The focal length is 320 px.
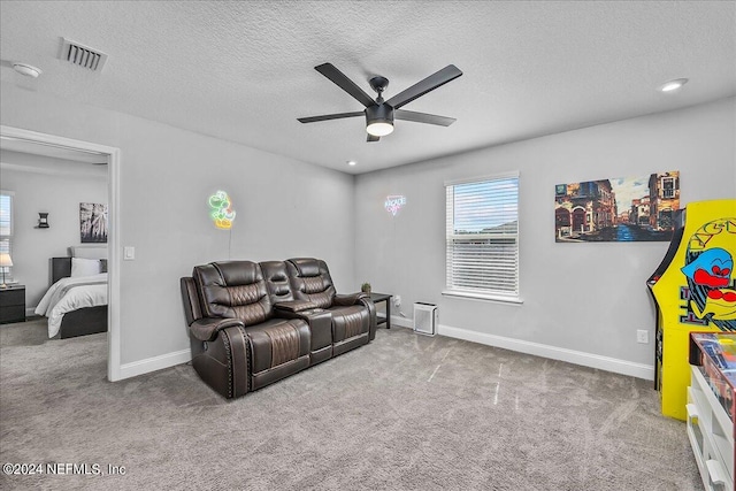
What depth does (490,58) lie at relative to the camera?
83.8 inches

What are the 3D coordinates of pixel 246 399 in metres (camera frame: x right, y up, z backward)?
(-1.02, -1.30, -2.69)

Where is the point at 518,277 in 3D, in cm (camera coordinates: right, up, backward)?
(183, -39, -389)

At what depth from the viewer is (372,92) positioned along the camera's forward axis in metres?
2.60

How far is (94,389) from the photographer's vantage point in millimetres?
2848

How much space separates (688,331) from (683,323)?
0.19 feet

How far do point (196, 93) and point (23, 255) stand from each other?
17.9 feet

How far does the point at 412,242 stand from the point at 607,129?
2665mm

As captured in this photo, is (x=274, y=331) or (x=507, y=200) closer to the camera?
(x=274, y=331)

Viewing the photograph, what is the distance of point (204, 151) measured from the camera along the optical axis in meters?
3.69

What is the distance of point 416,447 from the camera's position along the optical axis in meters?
2.05

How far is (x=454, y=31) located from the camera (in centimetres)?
186

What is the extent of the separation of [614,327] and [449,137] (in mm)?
2634

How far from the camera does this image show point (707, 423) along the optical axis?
170 cm

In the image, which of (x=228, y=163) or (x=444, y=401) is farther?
(x=228, y=163)

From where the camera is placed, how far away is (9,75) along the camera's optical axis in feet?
7.78

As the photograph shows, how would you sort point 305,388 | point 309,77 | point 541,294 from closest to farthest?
point 309,77, point 305,388, point 541,294

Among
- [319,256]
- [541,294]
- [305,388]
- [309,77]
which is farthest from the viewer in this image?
[319,256]

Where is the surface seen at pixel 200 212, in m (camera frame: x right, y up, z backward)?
(-1.93, 0.38, -3.67)

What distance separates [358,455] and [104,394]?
2350mm

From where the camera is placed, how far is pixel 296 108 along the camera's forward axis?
2.92m

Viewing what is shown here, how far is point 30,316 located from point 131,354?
3.98 m

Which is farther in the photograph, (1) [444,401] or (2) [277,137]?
(2) [277,137]
